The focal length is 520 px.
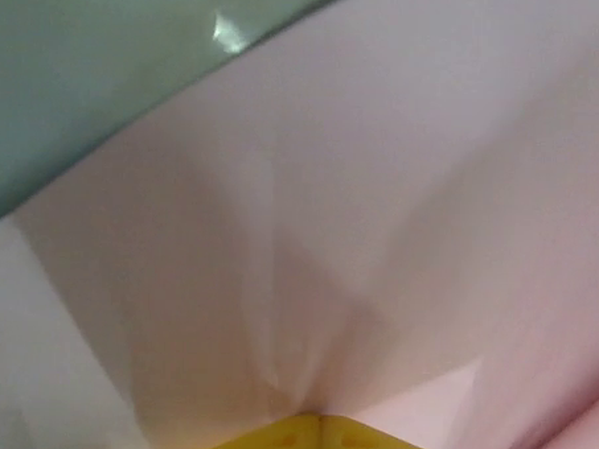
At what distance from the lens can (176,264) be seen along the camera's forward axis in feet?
0.22

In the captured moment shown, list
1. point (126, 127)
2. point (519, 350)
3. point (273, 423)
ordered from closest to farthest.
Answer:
point (126, 127)
point (273, 423)
point (519, 350)

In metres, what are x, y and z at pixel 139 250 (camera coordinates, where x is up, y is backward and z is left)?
(-0.003, -0.064, 0.019)

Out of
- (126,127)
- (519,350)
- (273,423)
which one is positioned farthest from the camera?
(519,350)

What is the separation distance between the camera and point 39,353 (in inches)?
2.56

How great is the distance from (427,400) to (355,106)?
0.07 metres

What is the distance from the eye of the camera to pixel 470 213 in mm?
78

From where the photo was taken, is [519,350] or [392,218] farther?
[519,350]

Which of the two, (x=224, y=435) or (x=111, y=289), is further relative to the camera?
(x=224, y=435)

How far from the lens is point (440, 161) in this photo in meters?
0.07

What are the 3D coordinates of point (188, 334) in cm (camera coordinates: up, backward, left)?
(-1.6, -7.3, 1.6)

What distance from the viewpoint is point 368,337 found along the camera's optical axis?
0.09 metres

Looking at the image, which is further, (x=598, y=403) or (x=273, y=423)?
(x=598, y=403)

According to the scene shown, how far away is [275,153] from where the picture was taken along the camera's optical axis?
0.06 metres

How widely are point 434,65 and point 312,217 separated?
0.080ft

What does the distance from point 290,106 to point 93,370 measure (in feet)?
0.14

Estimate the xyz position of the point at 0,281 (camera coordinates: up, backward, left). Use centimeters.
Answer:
(-0.7, -6.0, 3.4)

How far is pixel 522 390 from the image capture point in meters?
0.12

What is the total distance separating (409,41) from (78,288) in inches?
1.95

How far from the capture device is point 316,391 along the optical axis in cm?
8.8

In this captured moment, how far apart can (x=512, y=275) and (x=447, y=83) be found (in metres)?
0.04

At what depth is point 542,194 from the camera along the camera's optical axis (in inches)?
3.30
